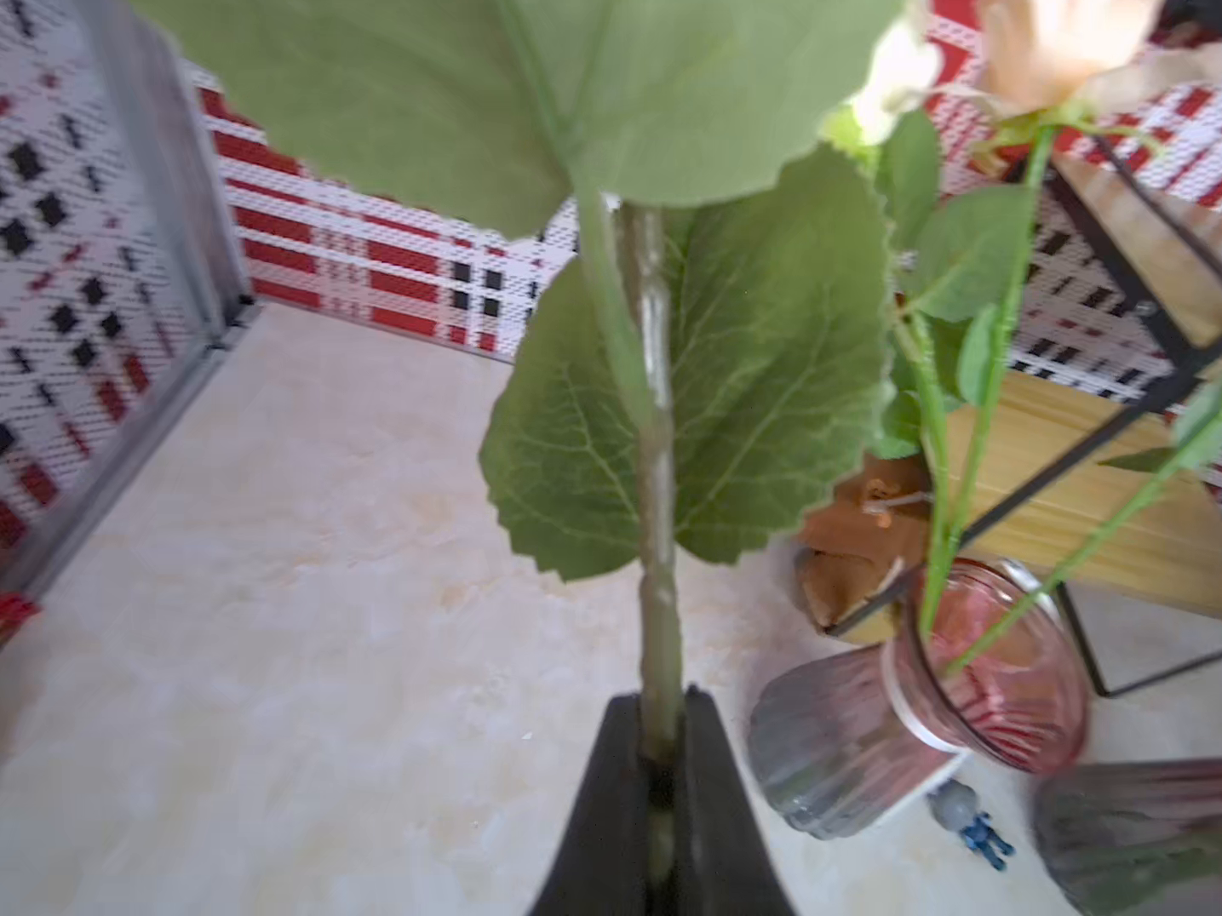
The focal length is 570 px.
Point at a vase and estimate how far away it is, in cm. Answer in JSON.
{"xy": [865, 729], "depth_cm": 33.3}
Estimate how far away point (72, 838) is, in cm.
30.7
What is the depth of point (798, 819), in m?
0.39
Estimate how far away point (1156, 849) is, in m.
0.39
